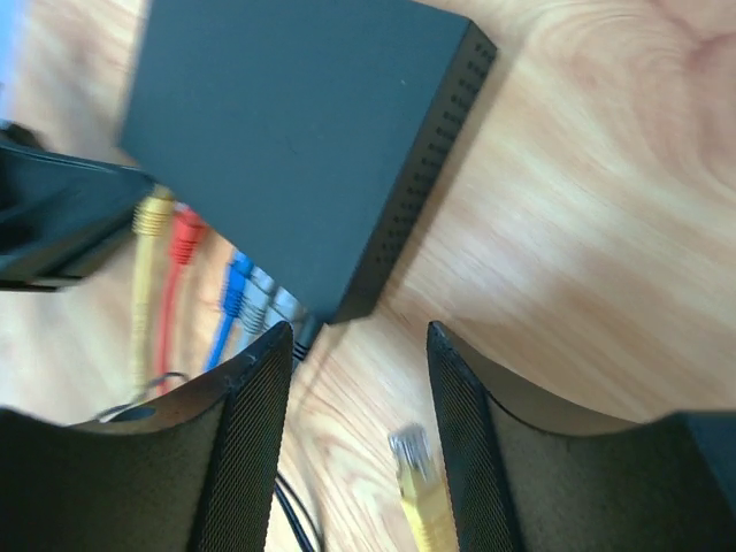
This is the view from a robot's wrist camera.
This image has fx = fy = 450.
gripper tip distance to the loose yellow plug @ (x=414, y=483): 0.058 m
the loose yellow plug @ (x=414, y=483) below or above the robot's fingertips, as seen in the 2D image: below
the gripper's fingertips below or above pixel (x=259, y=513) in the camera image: above
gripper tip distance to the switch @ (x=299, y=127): 0.072 m
